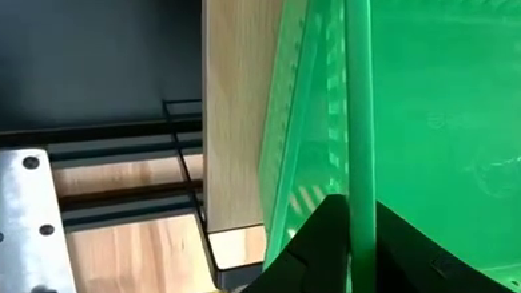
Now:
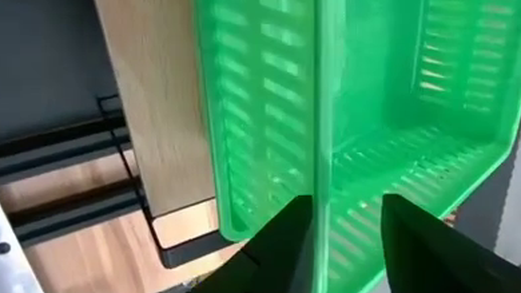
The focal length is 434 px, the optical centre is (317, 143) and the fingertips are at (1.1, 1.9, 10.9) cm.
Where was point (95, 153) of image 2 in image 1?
[155, 153]
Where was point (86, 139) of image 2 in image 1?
[147, 139]
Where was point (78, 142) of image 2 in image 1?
[139, 140]
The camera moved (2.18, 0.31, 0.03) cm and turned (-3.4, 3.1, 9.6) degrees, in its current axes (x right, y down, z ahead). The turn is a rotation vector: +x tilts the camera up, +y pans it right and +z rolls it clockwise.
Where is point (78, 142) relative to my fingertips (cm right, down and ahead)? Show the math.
Match in image 1: (139, 140)
Lens distortion: small
With the camera's turn undone = (139, 140) rotated by (3.4, -3.1, -9.6) degrees = (111, 146)
Parallax in x = 111 - 78 = 33 px
Pixels from centre = 111 - 317 = -206 px
Depth = (focal length × move right - pixels from centre × move ahead) / parallax = (434 × 2.18 - (-206) × 0.03) / 33 = (946.12 - (-6.18)) / 33 = 952.3 / 33 = 28.9 cm
Right of the camera = (x - centre x) × depth / focal length = (78 - 317) × 28.9 / 434 = -15.9 cm
Down from the camera = (y - centre y) × depth / focal length = (142 - 143) × 28.9 / 434 = -0.1 cm
From the fingertips = (right, down, depth) - fingertips = (-15.9, -0.1, 28.9) - (1.1, 1.9, 10.9) = (-17.0, -2.0, 18.0) cm
Between the fingers? no
